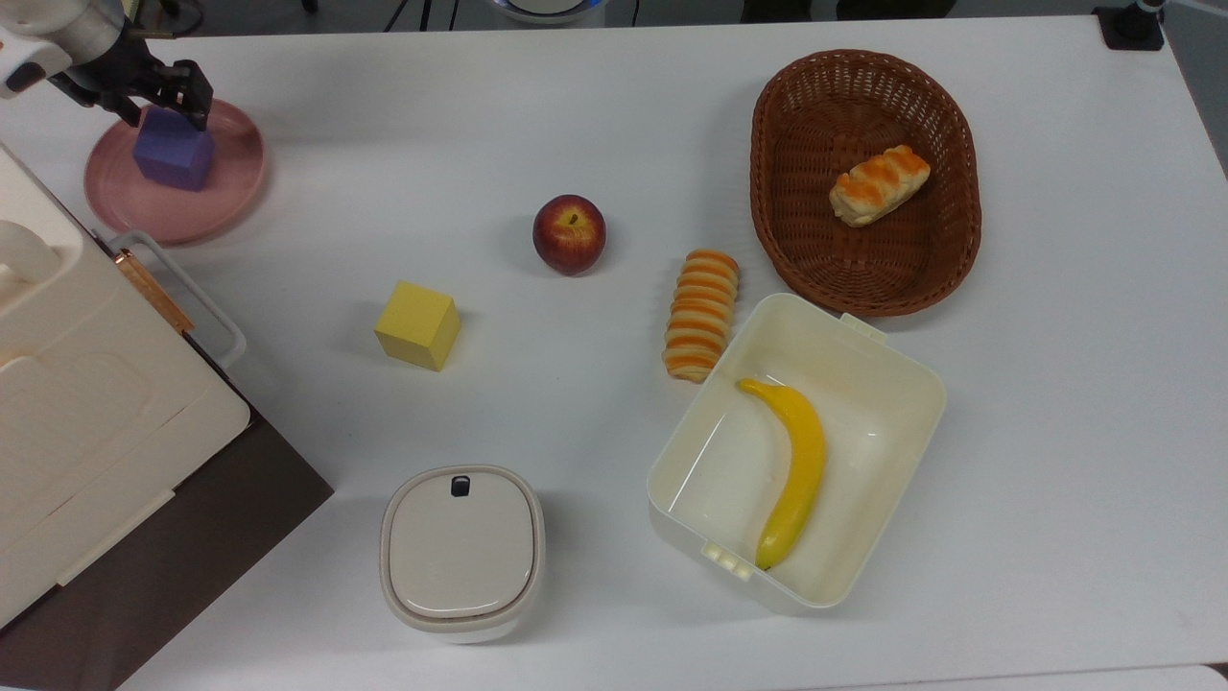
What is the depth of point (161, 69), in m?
0.812
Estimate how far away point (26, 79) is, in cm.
71.3
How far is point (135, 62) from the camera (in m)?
0.779
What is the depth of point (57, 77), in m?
0.811
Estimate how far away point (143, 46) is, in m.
0.787
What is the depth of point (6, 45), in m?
0.695
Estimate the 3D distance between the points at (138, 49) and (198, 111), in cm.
10.4
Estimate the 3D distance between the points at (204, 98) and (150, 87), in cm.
5.0
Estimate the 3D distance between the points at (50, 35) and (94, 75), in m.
0.071
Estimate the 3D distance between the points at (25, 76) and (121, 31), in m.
0.089
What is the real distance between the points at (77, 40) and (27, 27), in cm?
3.6
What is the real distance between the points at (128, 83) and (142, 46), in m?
0.036
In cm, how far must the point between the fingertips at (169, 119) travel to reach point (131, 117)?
3.5
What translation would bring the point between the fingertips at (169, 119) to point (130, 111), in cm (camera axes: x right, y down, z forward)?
-3.3, -0.4, -1.5
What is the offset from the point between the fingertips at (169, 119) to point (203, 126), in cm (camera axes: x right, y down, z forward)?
3.9, 0.8, -0.4
